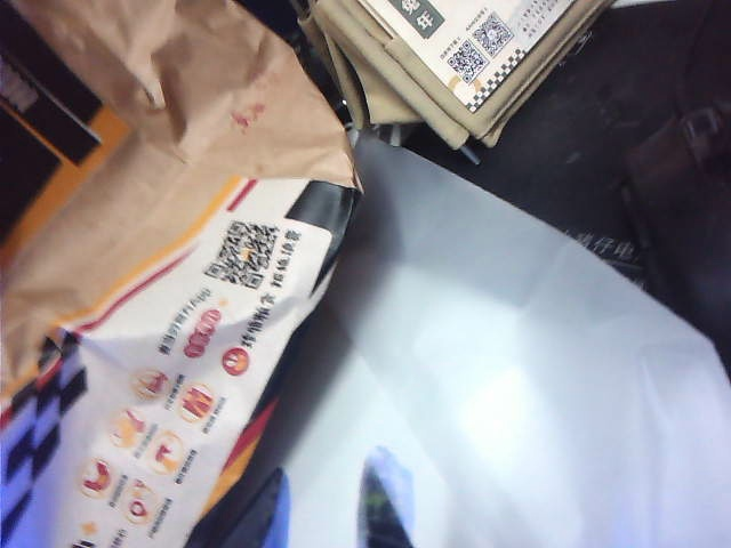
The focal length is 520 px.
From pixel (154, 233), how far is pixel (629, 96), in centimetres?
Approximately 24.0 cm.

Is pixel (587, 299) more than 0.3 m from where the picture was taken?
no

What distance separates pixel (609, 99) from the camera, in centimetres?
27.3 cm or so.

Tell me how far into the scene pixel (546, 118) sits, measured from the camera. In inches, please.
Maybe 11.6 in.

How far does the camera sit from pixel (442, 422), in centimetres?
It's 21.1 cm away.

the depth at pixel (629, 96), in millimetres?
The depth is 267 mm.

